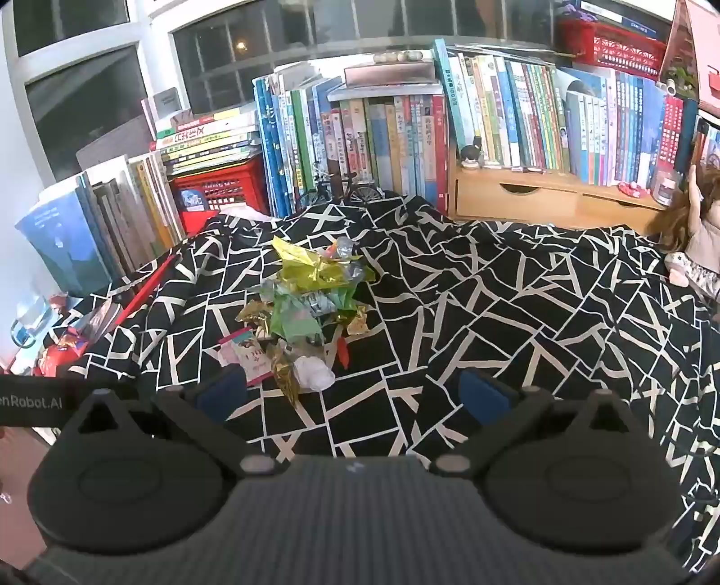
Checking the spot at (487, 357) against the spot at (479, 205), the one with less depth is the spot at (487, 357).
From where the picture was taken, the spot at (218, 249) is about 57.4 cm away.
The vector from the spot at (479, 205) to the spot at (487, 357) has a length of 32.2 cm.
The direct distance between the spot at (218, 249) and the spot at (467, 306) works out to 43.6 cm.
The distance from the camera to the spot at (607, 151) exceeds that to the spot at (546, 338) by 8.1 cm.
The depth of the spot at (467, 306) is 43.2 cm.
